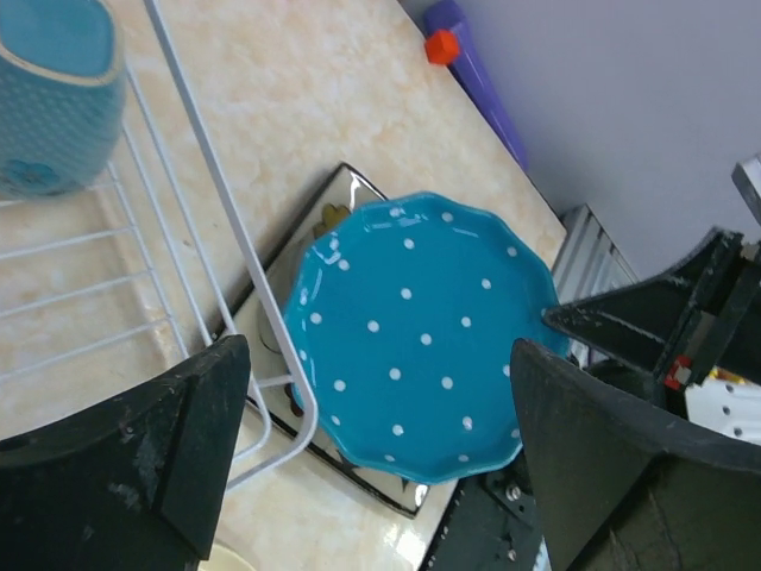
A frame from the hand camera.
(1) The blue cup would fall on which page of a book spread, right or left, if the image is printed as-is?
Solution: Left.
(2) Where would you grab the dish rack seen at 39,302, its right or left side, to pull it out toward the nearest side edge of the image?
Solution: Left.
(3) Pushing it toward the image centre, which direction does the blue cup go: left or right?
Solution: Right.
